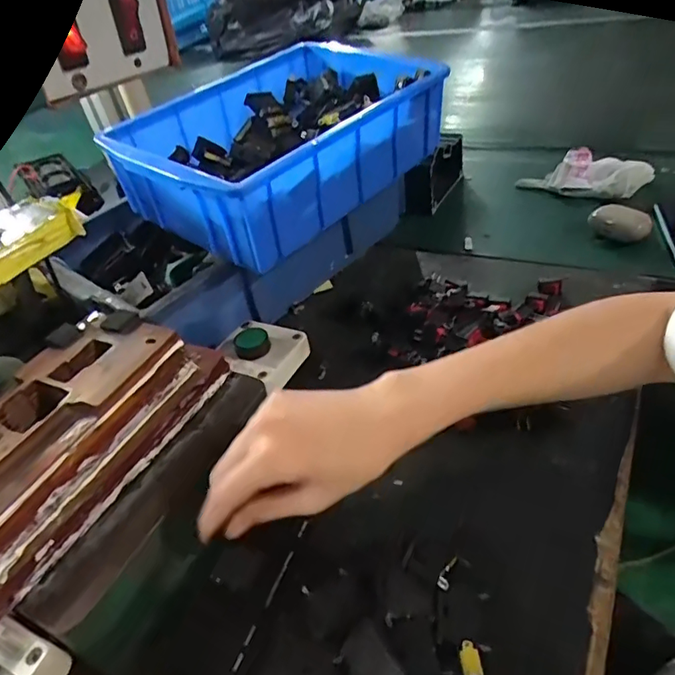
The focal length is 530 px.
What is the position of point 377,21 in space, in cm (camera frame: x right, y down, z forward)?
(10.0, -78.6, 131.0)

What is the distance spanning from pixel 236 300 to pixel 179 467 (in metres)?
0.197

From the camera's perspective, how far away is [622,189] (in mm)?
630

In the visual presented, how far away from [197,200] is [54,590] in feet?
0.938

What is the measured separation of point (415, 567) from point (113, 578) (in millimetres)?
171

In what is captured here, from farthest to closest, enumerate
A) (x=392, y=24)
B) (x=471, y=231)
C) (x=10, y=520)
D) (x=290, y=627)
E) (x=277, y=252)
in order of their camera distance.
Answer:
(x=392, y=24)
(x=471, y=231)
(x=277, y=252)
(x=290, y=627)
(x=10, y=520)

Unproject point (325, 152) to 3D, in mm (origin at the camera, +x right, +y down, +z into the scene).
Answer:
(-10, -150, 426)

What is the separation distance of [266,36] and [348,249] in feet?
3.166

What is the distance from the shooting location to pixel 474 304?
1.600 ft

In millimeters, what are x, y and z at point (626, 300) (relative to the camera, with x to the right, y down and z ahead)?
(201, -26, 366)

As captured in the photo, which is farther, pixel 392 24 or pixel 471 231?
pixel 392 24

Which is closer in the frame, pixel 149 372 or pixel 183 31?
pixel 149 372

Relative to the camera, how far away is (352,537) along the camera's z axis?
1.131 ft

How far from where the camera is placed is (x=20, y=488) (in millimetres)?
286

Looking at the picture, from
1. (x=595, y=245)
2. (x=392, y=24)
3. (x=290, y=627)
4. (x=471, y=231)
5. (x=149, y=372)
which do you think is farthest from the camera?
(x=392, y=24)

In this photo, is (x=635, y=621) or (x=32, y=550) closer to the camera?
(x=32, y=550)

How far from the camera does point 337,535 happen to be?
0.346 m

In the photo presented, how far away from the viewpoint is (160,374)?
0.355 meters

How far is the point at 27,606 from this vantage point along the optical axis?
285mm

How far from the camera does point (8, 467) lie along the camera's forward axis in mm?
295

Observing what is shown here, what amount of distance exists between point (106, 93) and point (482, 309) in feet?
1.621

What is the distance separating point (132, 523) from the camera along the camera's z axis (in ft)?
1.029

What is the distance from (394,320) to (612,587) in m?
0.271
